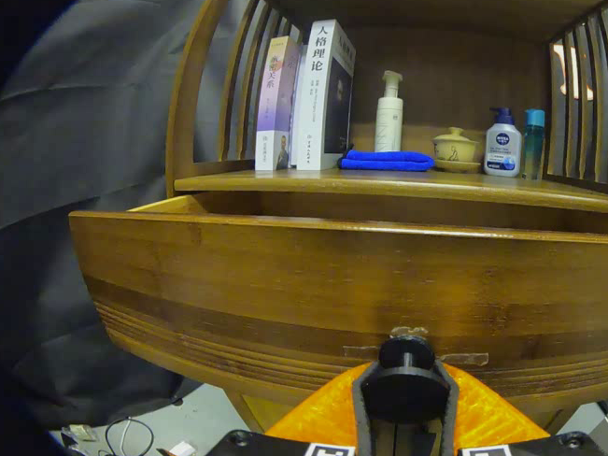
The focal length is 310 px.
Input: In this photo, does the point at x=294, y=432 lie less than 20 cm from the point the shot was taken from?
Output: yes
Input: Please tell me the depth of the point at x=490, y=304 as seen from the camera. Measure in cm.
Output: 11.4
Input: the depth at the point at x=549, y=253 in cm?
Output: 9.9
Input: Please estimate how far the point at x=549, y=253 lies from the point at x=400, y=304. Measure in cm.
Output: 7.3
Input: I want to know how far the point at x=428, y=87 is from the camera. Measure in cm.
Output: 50.3
